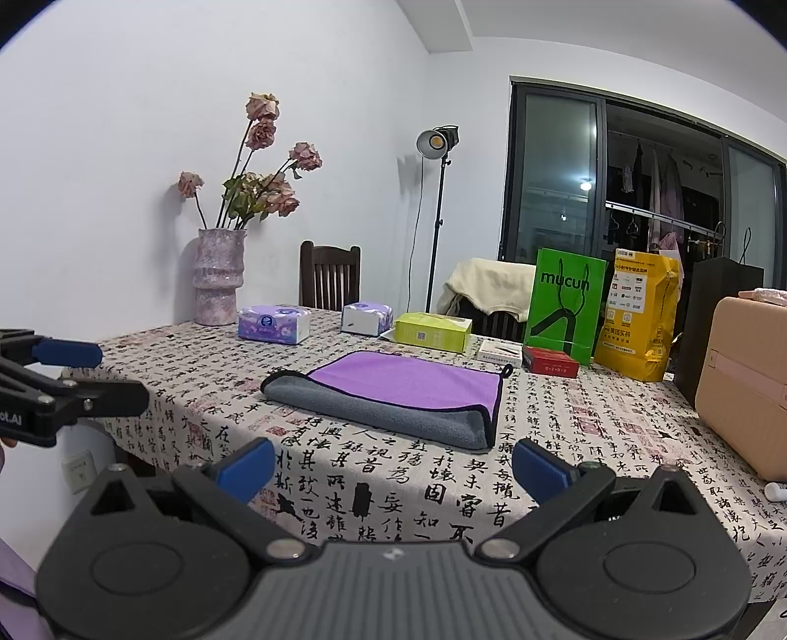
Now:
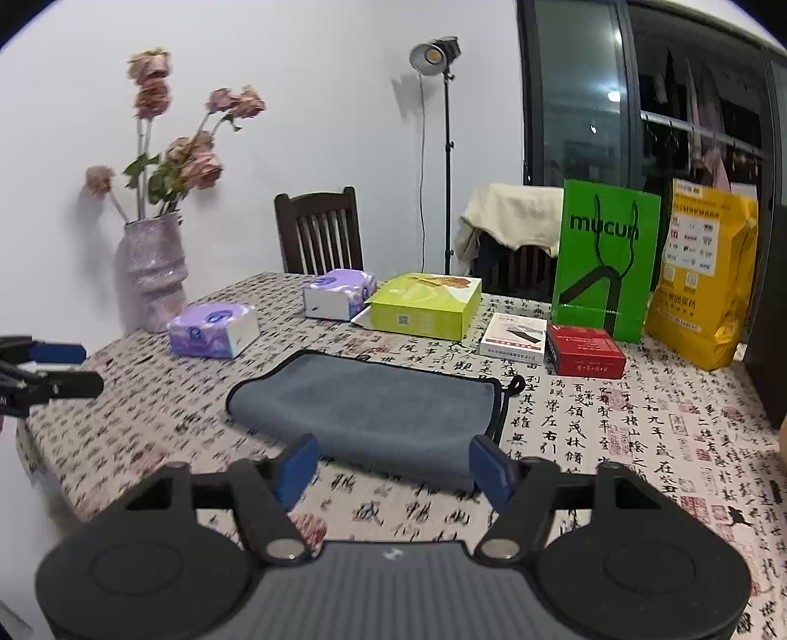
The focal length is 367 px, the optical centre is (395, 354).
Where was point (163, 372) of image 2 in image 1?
[234, 346]
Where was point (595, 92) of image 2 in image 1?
[568, 182]
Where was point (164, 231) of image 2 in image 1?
[235, 242]
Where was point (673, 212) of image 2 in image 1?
[614, 271]
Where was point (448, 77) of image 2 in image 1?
[445, 162]
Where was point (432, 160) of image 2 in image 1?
[422, 234]
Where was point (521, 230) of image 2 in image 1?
[494, 298]
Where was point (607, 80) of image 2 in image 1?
[580, 171]
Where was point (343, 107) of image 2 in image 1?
[359, 177]
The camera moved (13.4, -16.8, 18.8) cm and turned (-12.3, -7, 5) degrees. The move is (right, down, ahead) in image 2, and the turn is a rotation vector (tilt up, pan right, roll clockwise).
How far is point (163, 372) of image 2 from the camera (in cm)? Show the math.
In image 1: (234, 346)
Lens distortion: too large to triangulate
Depth ≈ 50.8 cm
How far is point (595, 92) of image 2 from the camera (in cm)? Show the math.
In image 1: (568, 182)
Lens distortion: too large to triangulate
Depth ≈ 142.5 cm
